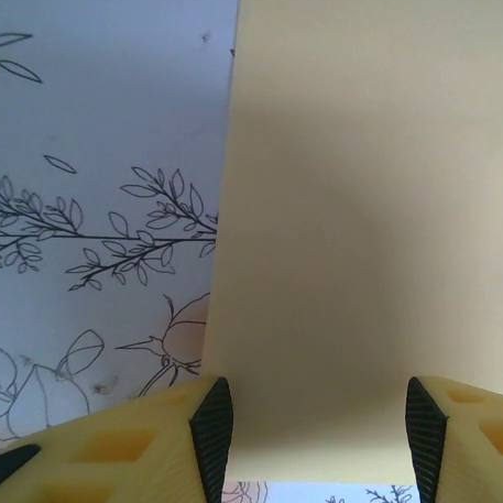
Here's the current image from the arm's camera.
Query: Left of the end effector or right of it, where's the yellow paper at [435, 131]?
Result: right
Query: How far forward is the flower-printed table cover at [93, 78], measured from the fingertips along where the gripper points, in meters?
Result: about 0.014m
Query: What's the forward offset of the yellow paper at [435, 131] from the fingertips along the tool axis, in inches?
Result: about 1.1in
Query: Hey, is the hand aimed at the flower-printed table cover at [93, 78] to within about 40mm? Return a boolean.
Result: false
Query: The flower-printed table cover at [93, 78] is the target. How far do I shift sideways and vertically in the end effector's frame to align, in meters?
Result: left by 0.042m, up by 0.064m
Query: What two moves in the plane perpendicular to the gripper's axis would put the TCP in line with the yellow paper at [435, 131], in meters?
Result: right by 0.026m, up by 0.052m
